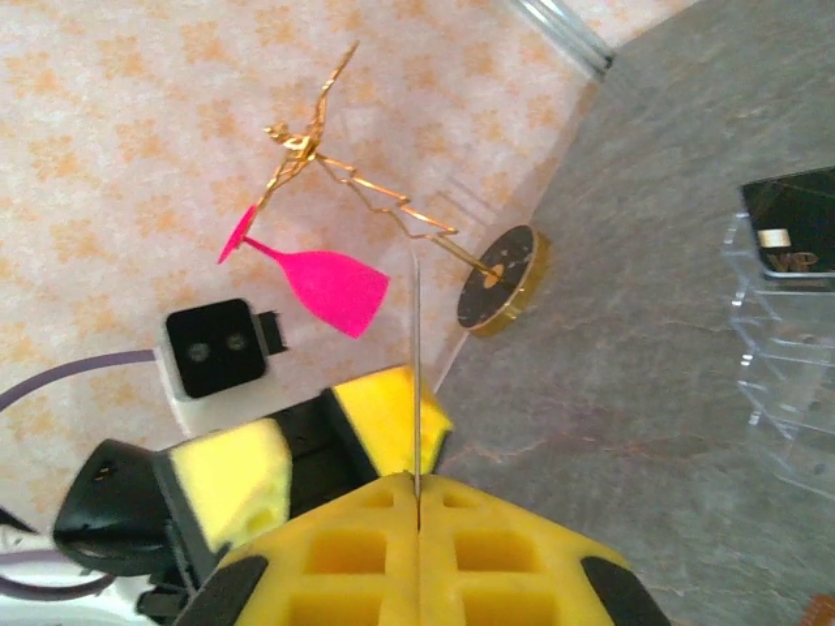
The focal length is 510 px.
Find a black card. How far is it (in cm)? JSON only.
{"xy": [796, 228], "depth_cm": 22.3}
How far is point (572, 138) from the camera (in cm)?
71.4
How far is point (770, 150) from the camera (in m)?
0.39
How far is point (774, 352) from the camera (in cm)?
30.2
